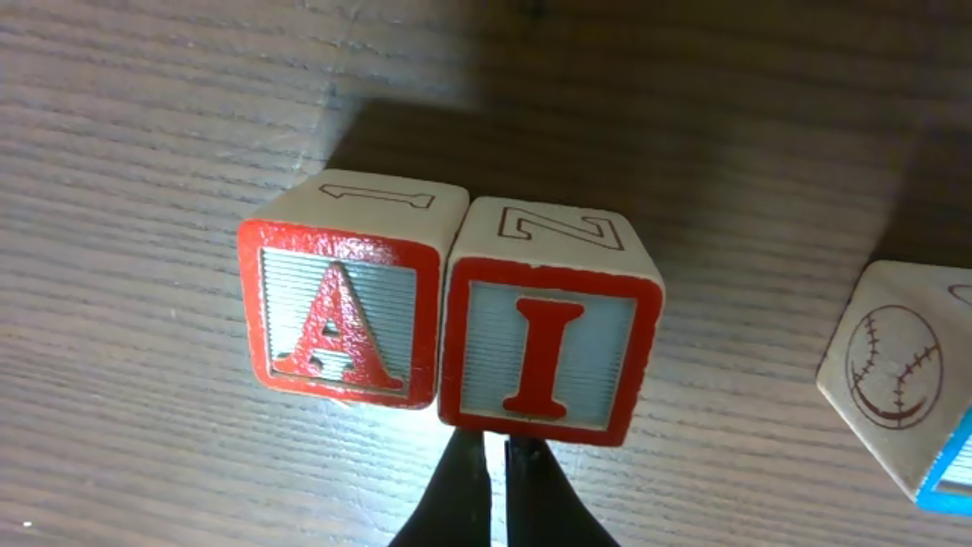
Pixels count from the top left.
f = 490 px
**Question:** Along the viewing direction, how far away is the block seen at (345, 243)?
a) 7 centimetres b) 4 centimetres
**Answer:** a

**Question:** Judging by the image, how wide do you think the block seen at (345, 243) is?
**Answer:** 3 centimetres

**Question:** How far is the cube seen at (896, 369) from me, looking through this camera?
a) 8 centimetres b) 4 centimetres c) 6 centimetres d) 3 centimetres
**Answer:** a

